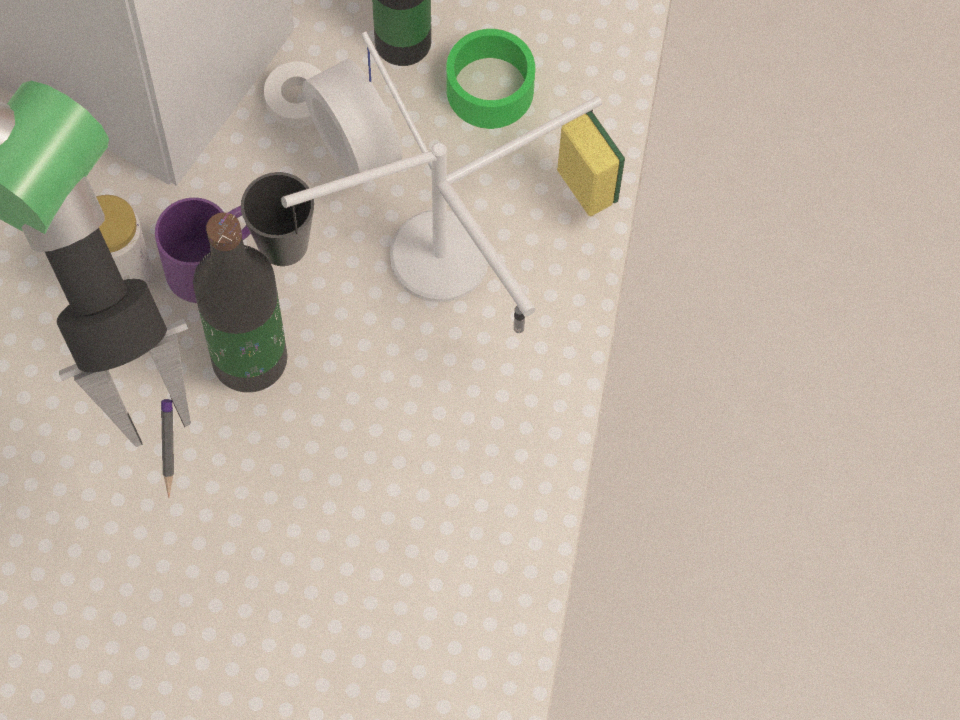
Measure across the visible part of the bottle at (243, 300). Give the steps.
Physical size: about 7.5 cm
Edge pixels: (199, 311), (277, 293)
Size in the image = sqrt((277 - 199)^2 + (311 - 293)^2) = 80 px
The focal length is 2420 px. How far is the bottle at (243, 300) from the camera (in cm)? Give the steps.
Distance from the camera = focal length * physical size / size in the image = 2420 * 7.5 / 80 = 226.9 cm
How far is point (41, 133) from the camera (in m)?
1.962
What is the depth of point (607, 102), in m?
2.532
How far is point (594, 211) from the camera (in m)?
2.409
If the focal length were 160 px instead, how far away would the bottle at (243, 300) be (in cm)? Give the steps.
Distance from the camera = focal length * physical size / size in the image = 160 * 7.5 / 80 = 15.0 cm
